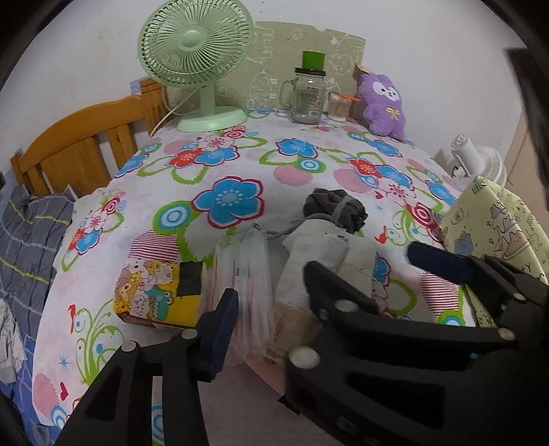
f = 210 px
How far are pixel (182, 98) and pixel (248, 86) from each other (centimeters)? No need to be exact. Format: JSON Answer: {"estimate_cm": 19}
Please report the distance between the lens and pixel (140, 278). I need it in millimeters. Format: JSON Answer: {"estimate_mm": 132}
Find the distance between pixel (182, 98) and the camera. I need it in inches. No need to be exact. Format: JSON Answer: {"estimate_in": 18}
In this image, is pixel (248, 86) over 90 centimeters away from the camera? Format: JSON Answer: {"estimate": false}
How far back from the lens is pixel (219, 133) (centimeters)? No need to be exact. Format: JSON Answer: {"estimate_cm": 38}
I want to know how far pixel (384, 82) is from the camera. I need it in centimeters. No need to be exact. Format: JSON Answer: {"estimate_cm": 42}
